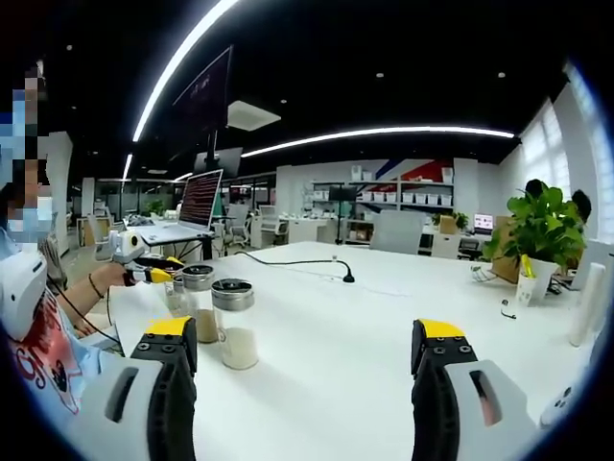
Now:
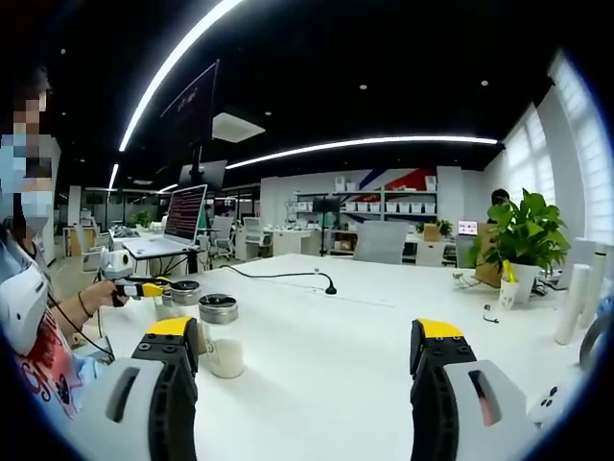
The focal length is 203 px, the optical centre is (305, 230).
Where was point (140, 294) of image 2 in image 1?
[149, 280]
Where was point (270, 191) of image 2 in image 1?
[285, 179]
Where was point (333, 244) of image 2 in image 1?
[348, 234]
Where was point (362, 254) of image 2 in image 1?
[378, 243]
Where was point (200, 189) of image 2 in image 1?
[216, 175]
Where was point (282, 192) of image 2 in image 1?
[298, 181]
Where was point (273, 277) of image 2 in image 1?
[289, 264]
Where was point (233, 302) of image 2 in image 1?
[248, 287]
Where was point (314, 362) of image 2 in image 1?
[330, 353]
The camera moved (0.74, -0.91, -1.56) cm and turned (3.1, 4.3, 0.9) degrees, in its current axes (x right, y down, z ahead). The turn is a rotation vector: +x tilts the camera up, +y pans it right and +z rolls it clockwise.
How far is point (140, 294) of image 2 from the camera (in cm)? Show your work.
In image 1: (149, 280)
Lens distortion: too large to triangulate
Estimated depth ≈ 30.8 cm
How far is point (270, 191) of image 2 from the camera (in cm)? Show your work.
In image 1: (285, 179)
Lens distortion: small
With the camera's turn undone = (285, 179) rotated by (-3.1, -4.3, -0.9) degrees = (269, 191)
Disparity in x = 269 - 270 = -1 px, too small to triangulate
Estimated depth ≈ 586.3 cm
